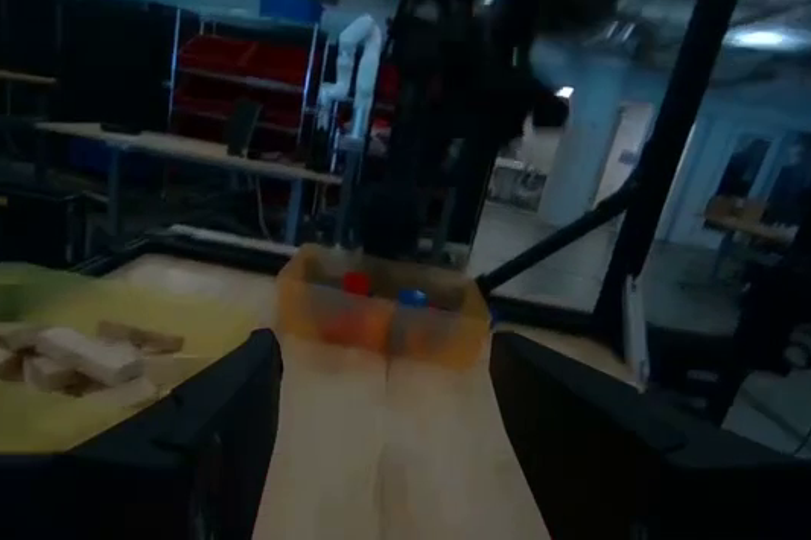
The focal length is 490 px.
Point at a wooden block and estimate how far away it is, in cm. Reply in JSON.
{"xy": [105, 362], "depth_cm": 36.0}
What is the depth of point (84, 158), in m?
3.665
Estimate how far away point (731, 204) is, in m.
4.322
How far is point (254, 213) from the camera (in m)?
3.670
